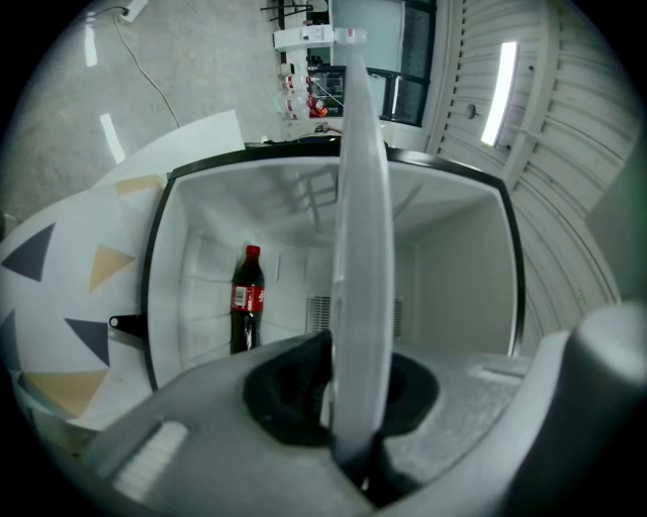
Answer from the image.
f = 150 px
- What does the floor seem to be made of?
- It looks like smooth, polished concrete.
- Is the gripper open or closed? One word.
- Closed
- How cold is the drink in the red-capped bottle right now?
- Can't tell the drink's temperature from a photo.
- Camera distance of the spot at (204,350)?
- 0.193 metres.
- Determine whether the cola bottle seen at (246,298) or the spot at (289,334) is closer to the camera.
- The cola bottle seen at (246,298).
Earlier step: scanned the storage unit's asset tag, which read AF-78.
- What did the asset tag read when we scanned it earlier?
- The asset tag read AF-78.
